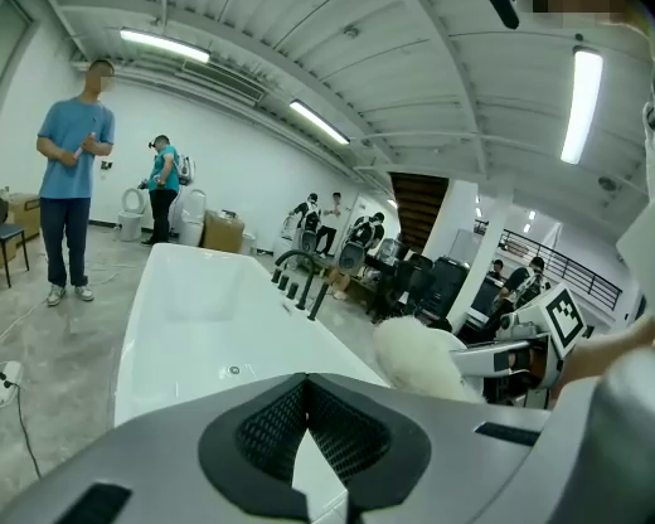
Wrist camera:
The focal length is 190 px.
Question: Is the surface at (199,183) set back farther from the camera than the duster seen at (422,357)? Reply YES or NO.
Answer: YES

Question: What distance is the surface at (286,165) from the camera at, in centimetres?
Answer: 375.4

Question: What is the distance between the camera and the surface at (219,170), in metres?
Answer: 2.929

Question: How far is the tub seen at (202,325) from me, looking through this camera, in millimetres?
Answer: 1040

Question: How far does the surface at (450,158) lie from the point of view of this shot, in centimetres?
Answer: 281.5

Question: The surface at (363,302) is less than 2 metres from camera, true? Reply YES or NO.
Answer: NO

